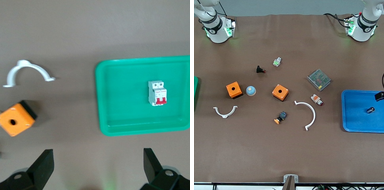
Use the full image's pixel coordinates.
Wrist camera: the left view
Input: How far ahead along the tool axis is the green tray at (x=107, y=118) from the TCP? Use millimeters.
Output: Approx. 383 mm
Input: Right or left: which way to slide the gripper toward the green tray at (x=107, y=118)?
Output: Right
